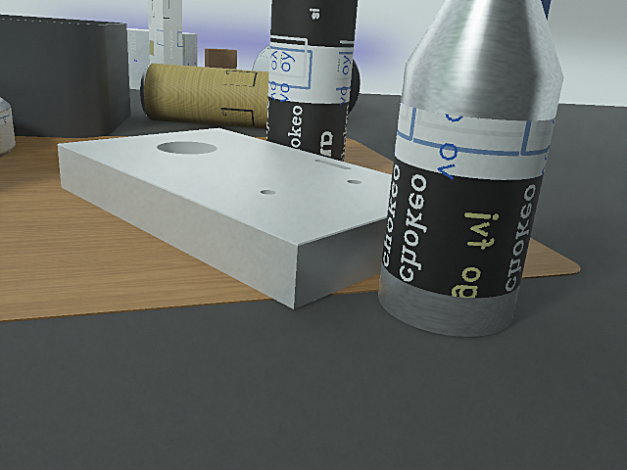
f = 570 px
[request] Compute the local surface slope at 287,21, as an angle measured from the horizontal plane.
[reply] roughly 90°
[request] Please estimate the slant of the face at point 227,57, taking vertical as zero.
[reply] roughly 0°
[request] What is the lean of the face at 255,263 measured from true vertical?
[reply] roughly 0°
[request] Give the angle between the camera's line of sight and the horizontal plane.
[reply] roughly 20°
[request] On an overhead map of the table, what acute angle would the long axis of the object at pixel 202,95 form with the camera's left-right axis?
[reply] roughly 3°
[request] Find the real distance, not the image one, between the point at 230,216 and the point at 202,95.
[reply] roughly 32.7 cm
